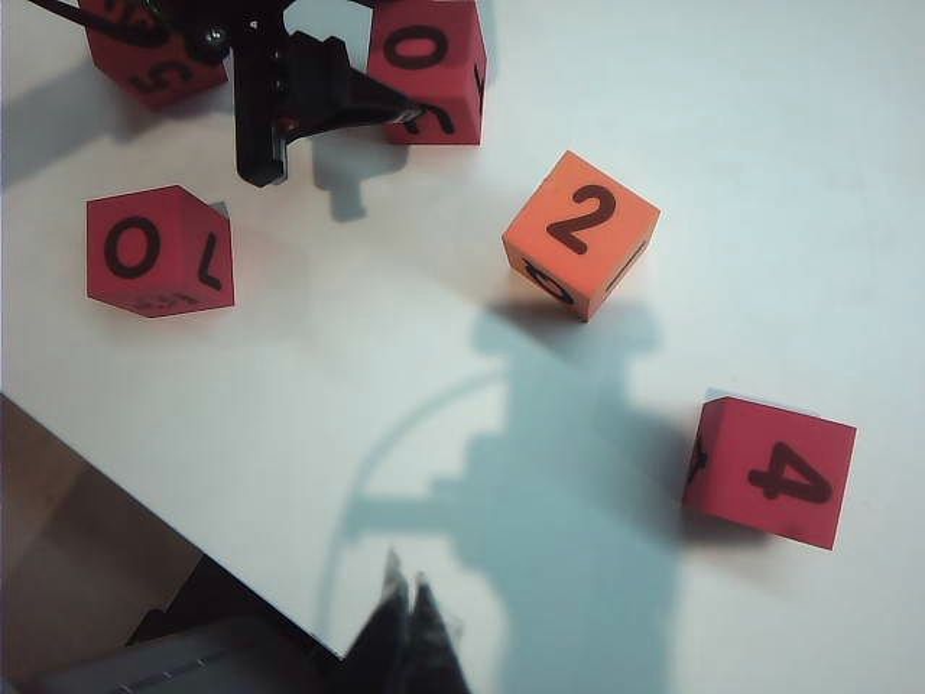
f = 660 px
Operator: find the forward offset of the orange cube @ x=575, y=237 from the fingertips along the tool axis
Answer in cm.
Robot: about 21.3 centimeters
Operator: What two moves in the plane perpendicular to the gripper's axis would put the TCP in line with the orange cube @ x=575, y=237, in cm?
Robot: 5.1 centimeters right, then 3.0 centimeters down
